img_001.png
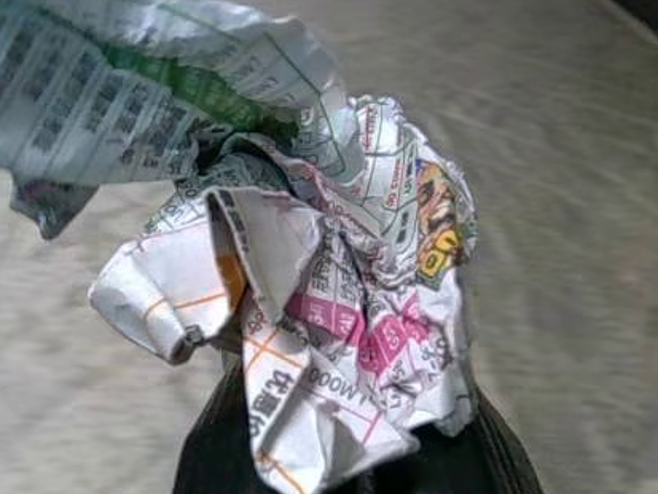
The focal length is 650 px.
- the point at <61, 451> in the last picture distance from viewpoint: 0.494 m
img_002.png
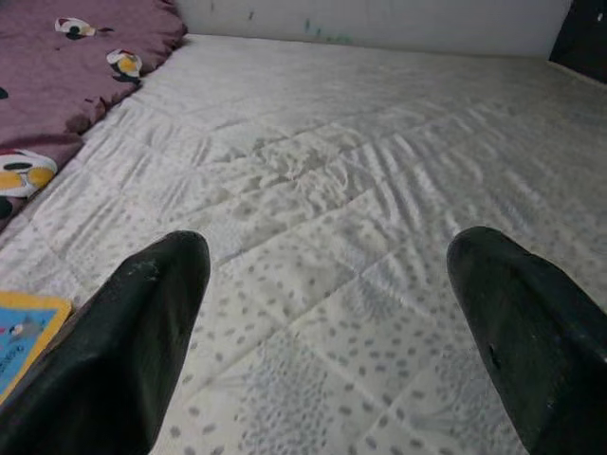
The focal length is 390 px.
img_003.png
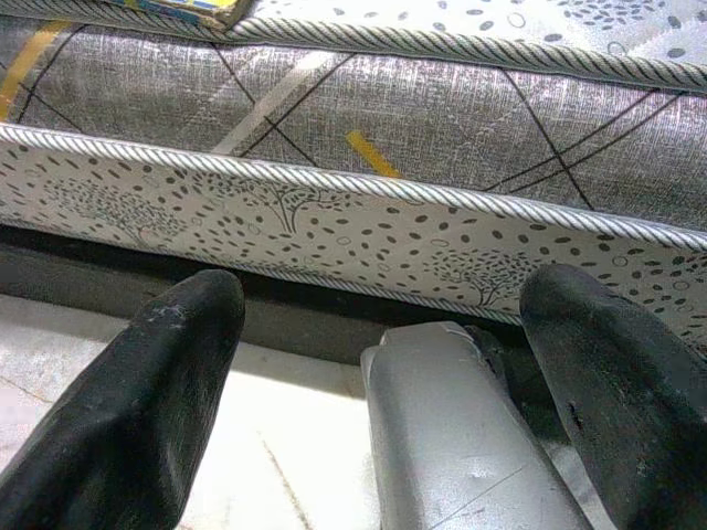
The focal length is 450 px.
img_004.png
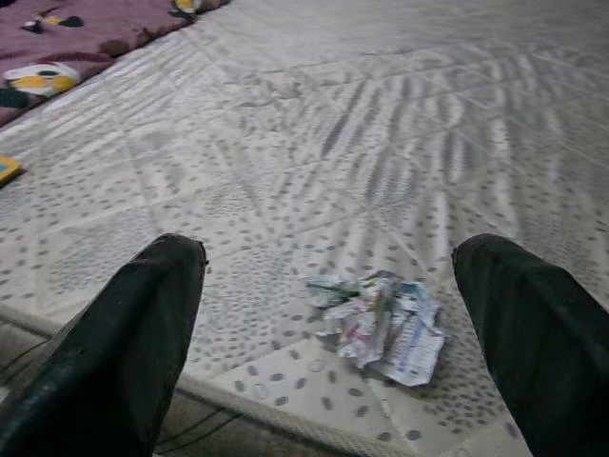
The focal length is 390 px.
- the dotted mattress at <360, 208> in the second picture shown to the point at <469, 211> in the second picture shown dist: 0.143 m
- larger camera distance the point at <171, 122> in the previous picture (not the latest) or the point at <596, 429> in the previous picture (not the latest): The point at <171, 122> in the previous picture (not the latest)
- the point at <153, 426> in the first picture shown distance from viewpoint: 0.520 m
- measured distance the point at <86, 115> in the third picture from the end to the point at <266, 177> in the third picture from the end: 0.339 m
